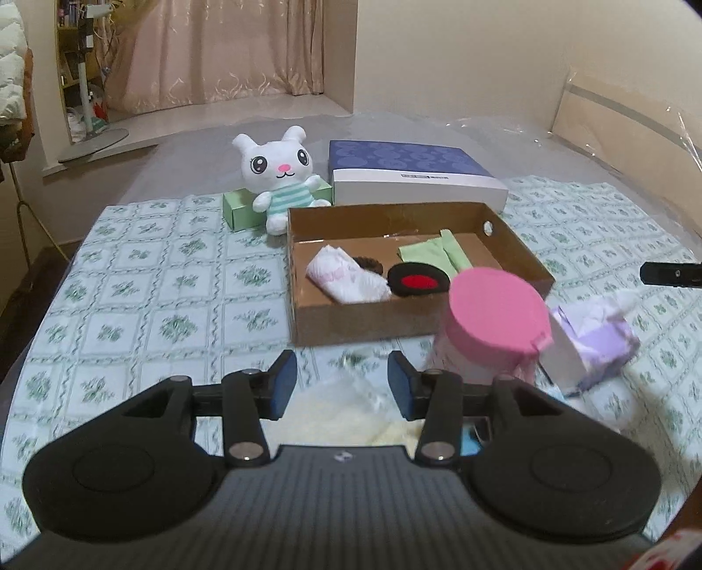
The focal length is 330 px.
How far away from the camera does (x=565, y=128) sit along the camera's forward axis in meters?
1.417

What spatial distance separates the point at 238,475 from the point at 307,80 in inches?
82.65

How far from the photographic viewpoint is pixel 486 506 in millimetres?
41

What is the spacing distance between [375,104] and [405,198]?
2.988 feet

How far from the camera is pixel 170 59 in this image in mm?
1443

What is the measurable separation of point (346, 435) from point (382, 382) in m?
0.073

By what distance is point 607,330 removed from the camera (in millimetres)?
292

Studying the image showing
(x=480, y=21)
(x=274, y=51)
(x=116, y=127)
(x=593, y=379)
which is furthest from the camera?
(x=274, y=51)

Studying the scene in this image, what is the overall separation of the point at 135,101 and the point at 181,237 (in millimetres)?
1766

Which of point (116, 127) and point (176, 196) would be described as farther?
point (116, 127)

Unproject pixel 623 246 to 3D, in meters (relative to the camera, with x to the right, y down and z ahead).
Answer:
(0.676, -0.075, 0.570)

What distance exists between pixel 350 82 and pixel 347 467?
148.9cm

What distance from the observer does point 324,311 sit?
32.8 centimetres

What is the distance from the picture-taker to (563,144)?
1321mm

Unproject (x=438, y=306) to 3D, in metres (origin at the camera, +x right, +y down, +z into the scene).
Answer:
(0.105, 0.032, 0.351)

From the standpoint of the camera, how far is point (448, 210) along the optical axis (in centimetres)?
52.8

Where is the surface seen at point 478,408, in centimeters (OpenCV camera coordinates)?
(4.0, 3.9, 8.6)

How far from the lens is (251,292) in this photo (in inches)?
16.81

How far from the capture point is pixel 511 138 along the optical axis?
117.7 cm

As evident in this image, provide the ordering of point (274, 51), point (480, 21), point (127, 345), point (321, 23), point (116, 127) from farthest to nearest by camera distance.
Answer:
point (274, 51) → point (321, 23) → point (116, 127) → point (480, 21) → point (127, 345)

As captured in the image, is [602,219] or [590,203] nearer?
[602,219]

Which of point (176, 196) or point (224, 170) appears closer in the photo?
point (176, 196)

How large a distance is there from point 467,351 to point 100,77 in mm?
2320
